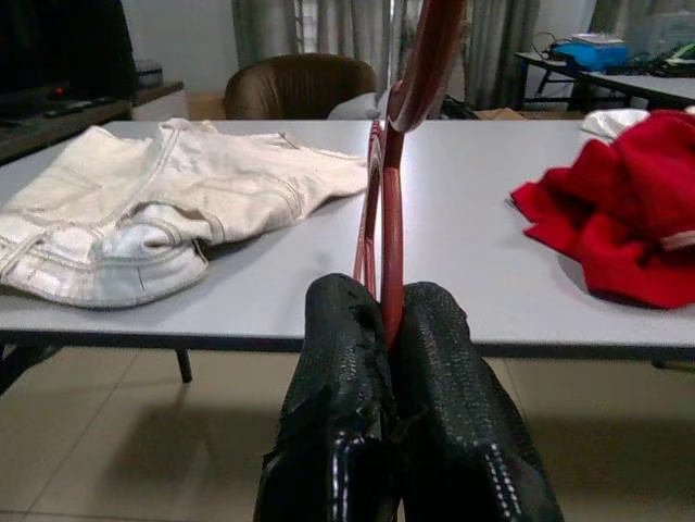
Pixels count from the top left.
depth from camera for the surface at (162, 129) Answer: 58.6 cm
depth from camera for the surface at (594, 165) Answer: 41.3 cm
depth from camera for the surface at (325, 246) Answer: 41.9 cm
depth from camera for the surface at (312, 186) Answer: 49.5 cm
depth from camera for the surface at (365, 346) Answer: 7.0 cm
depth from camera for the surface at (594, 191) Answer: 41.8 cm
